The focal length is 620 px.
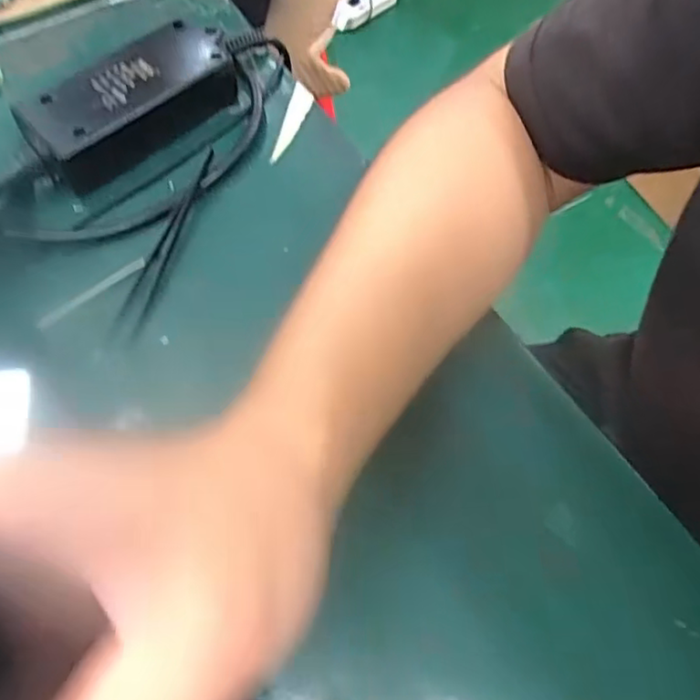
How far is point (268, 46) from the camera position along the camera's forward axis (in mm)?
396

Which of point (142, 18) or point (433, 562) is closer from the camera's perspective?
point (433, 562)

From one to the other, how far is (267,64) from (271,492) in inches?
12.82

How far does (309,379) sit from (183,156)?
21.5 cm

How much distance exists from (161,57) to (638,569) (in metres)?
0.354

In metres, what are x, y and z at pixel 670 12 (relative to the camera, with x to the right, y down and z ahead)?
(0.117, -0.123, 0.227)

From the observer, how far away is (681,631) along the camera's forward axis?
0.255 meters

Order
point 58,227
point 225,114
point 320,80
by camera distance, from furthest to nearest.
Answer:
1. point 320,80
2. point 225,114
3. point 58,227

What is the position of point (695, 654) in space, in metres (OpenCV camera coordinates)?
(0.137, 0.121, 0.252)

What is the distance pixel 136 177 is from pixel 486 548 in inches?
10.62

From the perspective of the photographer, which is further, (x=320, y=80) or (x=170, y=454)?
(x=320, y=80)

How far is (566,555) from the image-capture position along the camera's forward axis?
0.914ft

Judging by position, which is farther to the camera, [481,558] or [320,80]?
[320,80]

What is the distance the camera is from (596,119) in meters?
0.262

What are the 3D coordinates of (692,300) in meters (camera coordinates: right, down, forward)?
(0.155, -0.022, 0.285)

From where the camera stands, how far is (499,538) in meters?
0.291

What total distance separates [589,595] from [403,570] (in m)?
0.081

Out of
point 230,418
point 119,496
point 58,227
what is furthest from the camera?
point 58,227

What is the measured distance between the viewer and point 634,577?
0.878 ft

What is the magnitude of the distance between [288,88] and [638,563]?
12.52 inches

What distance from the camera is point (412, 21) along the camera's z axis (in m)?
1.589

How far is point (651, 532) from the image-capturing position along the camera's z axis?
272mm

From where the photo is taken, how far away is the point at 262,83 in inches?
15.04
